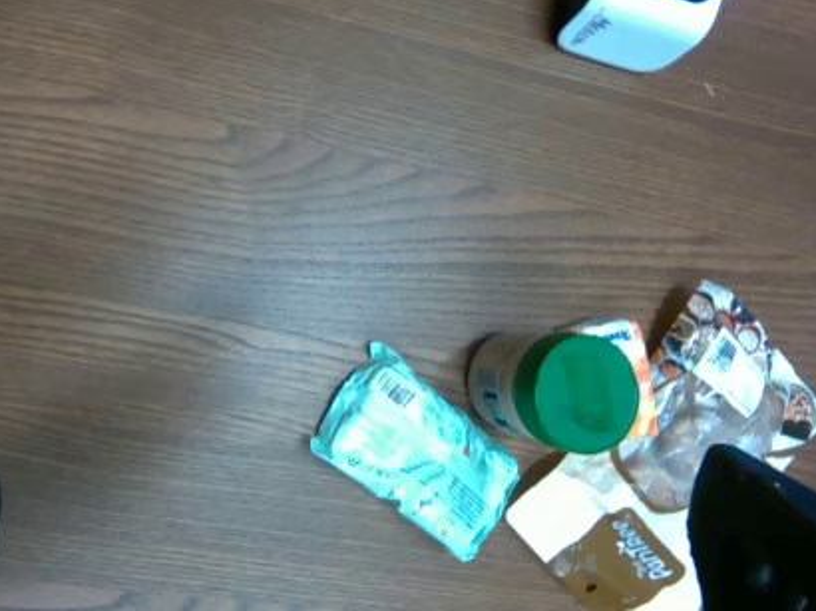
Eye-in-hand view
The length of the packet at (397,438) is about 12.1 cm.
The estimated width of the packet at (397,438) is 6.8 cm.
